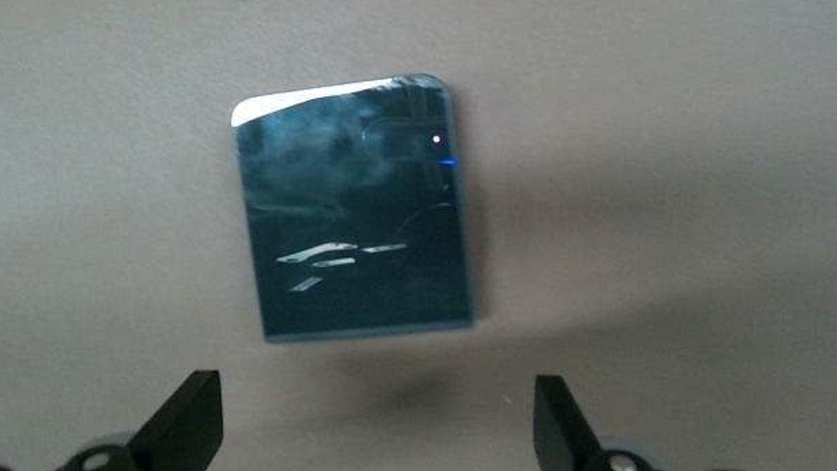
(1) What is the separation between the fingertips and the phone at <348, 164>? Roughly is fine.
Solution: About 7 cm.
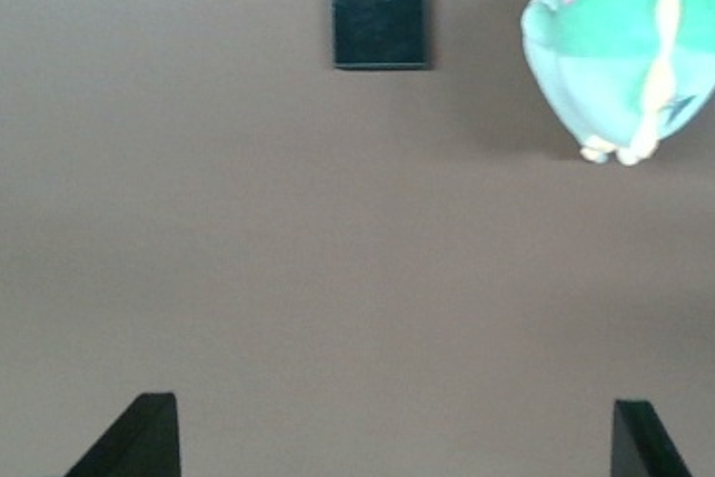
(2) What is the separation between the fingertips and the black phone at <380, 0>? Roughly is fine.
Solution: About 45 cm.
